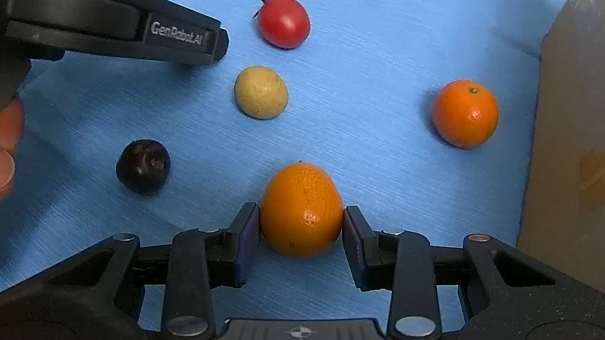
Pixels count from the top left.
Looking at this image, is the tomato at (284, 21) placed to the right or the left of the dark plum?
right

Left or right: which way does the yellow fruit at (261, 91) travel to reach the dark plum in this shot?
left

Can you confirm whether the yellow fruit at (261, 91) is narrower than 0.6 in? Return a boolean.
False

